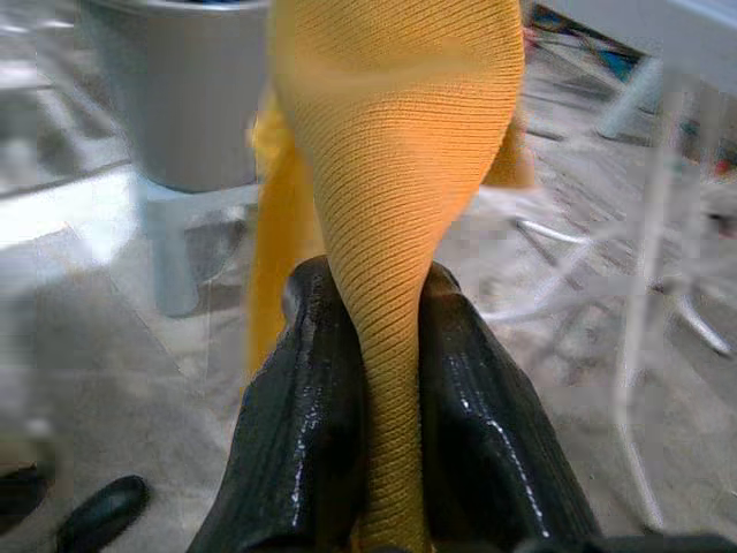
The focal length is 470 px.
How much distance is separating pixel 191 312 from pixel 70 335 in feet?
0.692

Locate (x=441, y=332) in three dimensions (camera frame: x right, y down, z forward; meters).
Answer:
(0.010, 0.008, 0.064)

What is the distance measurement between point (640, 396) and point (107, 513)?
0.961m

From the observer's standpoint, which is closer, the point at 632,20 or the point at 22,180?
the point at 632,20

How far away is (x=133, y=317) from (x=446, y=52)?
92.3cm

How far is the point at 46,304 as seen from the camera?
2.867ft

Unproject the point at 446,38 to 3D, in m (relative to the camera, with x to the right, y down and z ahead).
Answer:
(0.017, -0.048, 0.096)

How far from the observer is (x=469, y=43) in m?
0.096

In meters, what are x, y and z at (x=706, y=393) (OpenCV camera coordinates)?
(0.710, 0.251, 0.963)

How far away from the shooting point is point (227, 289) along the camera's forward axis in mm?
953

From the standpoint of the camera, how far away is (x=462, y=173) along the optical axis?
86 millimetres

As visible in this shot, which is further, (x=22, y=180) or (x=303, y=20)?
(x=22, y=180)

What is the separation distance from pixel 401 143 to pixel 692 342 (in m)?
1.237

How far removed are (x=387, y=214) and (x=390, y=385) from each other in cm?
2.4

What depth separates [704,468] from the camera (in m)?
0.860

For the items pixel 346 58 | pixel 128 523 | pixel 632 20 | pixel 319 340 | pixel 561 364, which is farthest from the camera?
pixel 561 364

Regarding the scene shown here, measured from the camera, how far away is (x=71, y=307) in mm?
879

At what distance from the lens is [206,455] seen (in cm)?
75.0

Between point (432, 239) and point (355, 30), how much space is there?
2.20 inches

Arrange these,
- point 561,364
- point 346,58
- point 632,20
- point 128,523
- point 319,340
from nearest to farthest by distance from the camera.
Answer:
point 319,340 < point 346,58 < point 632,20 < point 128,523 < point 561,364

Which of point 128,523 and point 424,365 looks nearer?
point 424,365

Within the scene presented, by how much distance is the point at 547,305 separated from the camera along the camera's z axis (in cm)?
105.3

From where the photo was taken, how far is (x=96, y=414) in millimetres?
774
